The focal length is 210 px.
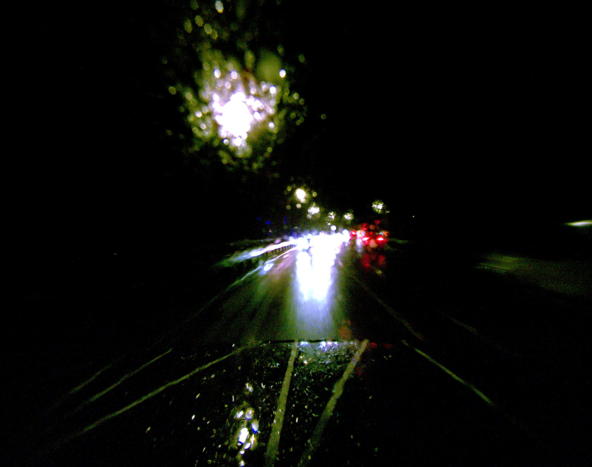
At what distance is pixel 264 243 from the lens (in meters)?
23.2

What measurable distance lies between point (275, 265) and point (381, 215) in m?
64.8

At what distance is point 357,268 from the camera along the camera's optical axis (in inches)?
363

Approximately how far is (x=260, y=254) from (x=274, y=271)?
8.63 feet

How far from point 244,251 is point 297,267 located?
873 cm

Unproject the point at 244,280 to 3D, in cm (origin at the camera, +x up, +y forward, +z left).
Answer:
(-157, 740, 190)

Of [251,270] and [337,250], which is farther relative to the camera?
[337,250]

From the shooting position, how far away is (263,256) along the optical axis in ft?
44.4

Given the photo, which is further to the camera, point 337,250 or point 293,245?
point 293,245

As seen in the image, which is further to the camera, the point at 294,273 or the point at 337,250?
the point at 337,250

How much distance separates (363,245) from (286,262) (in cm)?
740

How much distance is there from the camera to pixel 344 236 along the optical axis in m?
67.2

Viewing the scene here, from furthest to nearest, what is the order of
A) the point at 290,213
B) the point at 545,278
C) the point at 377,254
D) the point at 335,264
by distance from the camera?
the point at 290,213
the point at 377,254
the point at 335,264
the point at 545,278

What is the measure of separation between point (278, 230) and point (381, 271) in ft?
93.8

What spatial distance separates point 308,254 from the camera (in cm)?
1617

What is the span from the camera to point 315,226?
19.0m

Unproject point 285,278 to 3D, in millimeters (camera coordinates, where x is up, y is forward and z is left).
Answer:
(-1580, 7595, 410)

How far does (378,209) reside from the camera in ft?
191

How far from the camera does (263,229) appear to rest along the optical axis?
3634 cm

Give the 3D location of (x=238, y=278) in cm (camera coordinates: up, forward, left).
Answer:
(-156, 766, 215)

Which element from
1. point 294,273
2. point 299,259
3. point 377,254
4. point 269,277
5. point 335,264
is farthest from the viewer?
point 377,254

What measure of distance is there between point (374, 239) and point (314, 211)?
46.5m

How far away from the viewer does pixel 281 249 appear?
62.2 ft
